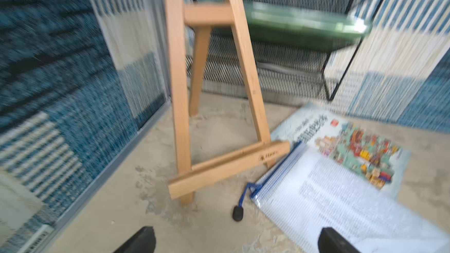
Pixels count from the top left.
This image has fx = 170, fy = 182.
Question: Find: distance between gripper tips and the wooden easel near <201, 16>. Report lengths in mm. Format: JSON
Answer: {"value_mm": 210}

